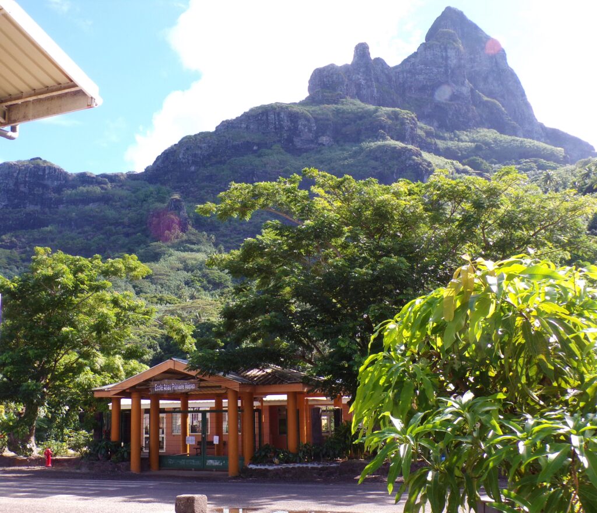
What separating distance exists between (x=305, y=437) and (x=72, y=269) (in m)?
11.5

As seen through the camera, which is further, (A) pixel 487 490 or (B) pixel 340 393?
(B) pixel 340 393

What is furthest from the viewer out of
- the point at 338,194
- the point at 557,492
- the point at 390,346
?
the point at 338,194

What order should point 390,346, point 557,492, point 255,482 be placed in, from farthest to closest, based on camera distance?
point 255,482 → point 390,346 → point 557,492

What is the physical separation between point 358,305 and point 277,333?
2.56 m

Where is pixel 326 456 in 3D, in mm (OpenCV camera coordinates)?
(884, 6390, 19281)

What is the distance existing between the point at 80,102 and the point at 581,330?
363 centimetres

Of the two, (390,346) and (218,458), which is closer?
(390,346)

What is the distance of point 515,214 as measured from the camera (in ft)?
59.5

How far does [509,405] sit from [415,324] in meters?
0.67

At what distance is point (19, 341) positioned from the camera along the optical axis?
24125mm

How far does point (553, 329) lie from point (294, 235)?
1633 cm

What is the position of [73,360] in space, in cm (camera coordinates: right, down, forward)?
(-929, 429, 2492)

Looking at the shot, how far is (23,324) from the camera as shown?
23484 millimetres

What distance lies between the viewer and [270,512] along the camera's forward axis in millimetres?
10820

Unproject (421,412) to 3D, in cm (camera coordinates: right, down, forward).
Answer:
(57, 72, 278)

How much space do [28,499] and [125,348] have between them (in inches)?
488

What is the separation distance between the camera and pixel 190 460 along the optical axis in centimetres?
2106

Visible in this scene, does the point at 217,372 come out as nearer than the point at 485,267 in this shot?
No

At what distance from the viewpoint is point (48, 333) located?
23453 mm

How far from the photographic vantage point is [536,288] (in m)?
2.77

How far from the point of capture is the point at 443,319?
3.01m

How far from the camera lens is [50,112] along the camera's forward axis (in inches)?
180
